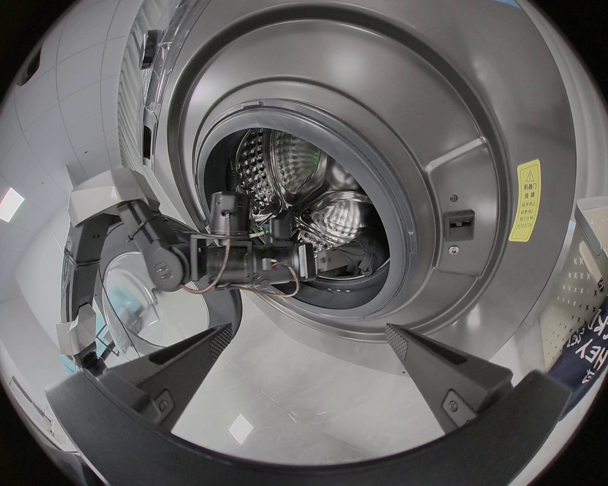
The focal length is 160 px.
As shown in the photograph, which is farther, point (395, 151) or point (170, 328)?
point (170, 328)

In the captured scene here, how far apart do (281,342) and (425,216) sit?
69.2 centimetres

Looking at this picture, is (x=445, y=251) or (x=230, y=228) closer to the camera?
(x=445, y=251)

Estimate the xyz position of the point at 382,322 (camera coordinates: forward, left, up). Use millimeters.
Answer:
(215, -114, -118)

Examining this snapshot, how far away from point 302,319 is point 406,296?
255 millimetres

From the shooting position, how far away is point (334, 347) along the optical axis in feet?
1.28

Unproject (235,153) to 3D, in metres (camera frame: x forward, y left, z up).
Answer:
(0.226, 0.107, 0.138)

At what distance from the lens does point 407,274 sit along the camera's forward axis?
0.13 meters

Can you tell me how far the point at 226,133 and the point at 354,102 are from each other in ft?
0.39

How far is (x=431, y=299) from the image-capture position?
0.458 ft

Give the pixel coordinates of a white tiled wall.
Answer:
(44, 114)

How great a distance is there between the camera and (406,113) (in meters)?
0.07

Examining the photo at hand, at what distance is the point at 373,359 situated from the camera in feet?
1.06

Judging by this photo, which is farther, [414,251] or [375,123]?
[414,251]

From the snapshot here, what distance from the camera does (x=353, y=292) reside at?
0.907 feet

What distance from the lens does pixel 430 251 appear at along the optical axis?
0.11 metres

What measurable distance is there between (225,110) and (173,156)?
0.17 metres

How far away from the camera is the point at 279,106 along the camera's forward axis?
3.78 inches
